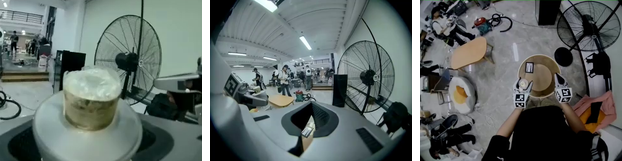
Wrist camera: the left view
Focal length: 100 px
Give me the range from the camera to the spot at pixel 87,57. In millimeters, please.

2533 mm

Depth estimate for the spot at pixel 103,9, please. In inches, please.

75.5 in

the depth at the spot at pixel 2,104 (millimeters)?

1189 mm

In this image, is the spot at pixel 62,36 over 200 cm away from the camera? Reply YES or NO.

YES

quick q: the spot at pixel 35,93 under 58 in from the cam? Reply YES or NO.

NO

